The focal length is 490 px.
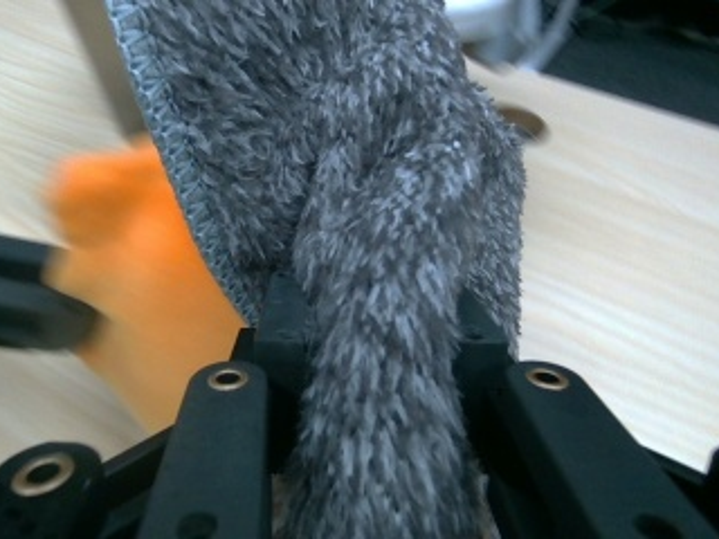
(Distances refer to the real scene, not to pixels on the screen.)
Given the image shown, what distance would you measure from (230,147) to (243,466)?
0.060 meters

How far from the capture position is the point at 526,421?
0.066m

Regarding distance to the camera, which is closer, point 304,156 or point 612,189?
point 304,156

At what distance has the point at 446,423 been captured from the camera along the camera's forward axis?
72mm

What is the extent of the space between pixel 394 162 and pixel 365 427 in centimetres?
4.7

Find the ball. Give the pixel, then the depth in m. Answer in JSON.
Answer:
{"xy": [140, 270], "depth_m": 0.129}

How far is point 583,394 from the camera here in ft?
0.234

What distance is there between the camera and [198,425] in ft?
0.201

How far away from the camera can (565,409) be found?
0.221 ft

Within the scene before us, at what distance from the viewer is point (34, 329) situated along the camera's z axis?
0.433 feet

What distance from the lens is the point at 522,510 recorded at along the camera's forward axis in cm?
6.5

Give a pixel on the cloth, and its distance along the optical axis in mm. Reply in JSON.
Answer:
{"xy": [371, 212], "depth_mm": 86}

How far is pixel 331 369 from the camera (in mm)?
74

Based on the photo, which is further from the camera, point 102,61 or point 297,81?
point 102,61

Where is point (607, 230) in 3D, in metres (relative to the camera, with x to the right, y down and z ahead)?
(0.155, -0.025, 0.320)

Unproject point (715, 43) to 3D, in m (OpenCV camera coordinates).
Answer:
(1.283, -0.819, 1.879)

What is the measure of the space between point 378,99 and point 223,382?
58 millimetres

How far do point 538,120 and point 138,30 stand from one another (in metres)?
0.366

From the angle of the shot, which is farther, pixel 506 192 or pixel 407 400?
pixel 506 192
